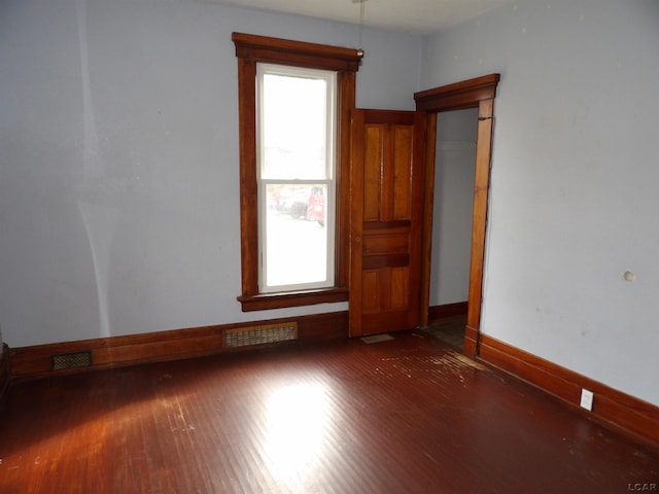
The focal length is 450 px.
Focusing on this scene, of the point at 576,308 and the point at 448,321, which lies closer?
the point at 576,308

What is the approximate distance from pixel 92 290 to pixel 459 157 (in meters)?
3.71

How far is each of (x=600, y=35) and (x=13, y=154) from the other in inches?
158

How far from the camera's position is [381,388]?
3381 millimetres

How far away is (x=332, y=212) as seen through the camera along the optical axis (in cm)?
434

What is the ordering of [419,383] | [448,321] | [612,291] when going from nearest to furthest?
1. [612,291]
2. [419,383]
3. [448,321]

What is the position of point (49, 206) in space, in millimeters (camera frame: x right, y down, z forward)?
(-2067, -301, 3354)

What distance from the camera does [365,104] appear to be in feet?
14.1

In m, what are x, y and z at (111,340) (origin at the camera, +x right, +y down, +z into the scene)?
(-1.74, 0.74, 3.62)

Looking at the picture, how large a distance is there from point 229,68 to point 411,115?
67.6 inches

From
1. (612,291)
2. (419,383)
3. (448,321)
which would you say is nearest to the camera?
(612,291)

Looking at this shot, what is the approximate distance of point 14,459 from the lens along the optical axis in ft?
8.08

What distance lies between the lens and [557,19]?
3.08 meters

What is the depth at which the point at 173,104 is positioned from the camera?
361 cm

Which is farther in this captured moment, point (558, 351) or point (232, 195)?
point (232, 195)

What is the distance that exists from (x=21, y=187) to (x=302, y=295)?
2.36 metres

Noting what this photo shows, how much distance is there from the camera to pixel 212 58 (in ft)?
12.1

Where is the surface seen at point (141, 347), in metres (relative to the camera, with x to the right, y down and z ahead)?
(-1.54, 0.82, 3.72)

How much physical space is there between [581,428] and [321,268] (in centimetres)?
245

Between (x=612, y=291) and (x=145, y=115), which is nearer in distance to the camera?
(x=612, y=291)

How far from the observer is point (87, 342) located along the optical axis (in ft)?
11.6

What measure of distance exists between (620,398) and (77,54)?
4.34 meters

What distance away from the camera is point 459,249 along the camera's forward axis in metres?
4.98
